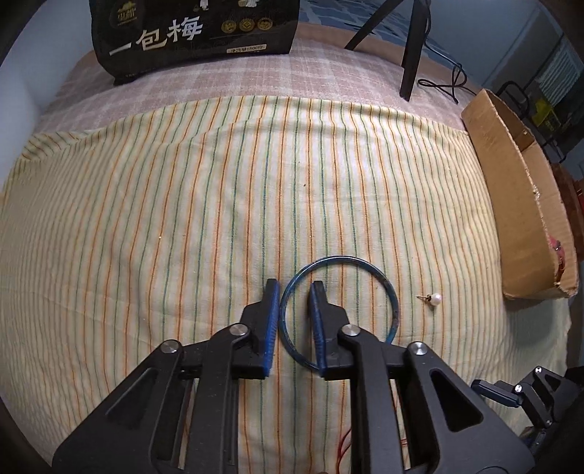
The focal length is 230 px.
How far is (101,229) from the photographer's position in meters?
0.11

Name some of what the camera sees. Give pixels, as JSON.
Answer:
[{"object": "tripod", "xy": [412, 47]}, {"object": "black printed bag", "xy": [197, 32]}, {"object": "thin blue bangle", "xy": [381, 279]}]

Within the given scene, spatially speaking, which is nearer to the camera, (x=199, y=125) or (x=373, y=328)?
(x=373, y=328)

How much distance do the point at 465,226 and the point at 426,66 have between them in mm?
348

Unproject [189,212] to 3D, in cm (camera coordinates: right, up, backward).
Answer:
(-6.1, 1.1, -12.3)

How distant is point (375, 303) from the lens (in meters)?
0.12

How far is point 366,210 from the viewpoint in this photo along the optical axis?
14.0cm

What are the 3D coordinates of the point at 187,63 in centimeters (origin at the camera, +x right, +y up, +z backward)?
(-12.0, 18.9, -18.2)

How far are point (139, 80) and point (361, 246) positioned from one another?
11.14 inches

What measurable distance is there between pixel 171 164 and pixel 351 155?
0.13 meters

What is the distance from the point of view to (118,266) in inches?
4.09

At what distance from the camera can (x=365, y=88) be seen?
198 mm

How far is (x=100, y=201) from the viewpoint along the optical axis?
0.11m

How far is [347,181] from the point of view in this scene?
0.478ft

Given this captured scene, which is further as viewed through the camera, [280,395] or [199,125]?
[199,125]

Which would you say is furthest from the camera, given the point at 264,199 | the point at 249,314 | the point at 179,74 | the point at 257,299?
the point at 179,74

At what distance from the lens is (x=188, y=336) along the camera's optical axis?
0.326 ft

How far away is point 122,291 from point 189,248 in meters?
0.05
